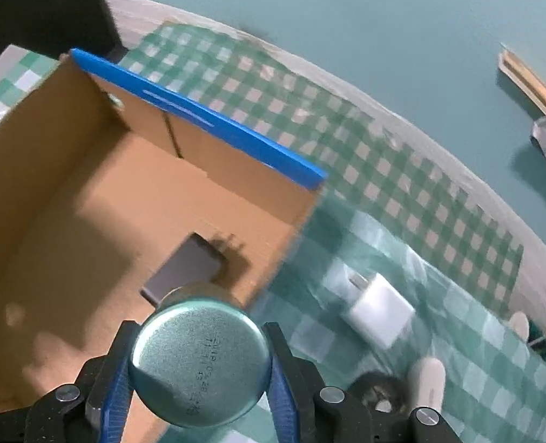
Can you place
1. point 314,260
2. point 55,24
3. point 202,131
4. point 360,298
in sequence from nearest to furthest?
point 202,131 < point 360,298 < point 314,260 < point 55,24

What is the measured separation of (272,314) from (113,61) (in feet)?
3.49

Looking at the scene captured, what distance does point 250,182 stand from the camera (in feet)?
0.87

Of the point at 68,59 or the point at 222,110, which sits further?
the point at 222,110

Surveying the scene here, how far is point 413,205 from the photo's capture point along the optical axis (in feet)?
2.34

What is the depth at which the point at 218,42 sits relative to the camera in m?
0.76

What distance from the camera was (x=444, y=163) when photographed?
0.72 meters

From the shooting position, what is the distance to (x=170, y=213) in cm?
29.2

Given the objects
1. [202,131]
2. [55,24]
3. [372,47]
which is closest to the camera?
[202,131]

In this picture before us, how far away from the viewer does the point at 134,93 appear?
224 mm

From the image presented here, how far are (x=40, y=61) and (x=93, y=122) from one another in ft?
0.60

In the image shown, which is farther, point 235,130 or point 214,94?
point 214,94

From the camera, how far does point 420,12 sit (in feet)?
1.49

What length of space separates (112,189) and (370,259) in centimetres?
25.5

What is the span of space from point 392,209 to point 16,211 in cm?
68.4

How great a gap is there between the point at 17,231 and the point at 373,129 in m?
0.71

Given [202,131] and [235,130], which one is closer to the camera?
[235,130]

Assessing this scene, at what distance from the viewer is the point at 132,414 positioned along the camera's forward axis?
0.24 meters

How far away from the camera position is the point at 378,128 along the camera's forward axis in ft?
2.39

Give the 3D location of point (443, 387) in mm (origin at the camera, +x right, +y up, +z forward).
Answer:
(171, -147, 257)

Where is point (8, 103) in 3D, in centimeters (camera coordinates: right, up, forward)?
(-32.6, 16.4, 30.7)

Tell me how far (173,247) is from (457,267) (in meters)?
0.67

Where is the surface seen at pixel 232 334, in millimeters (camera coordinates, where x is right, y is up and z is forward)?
(-11, -32, 91)
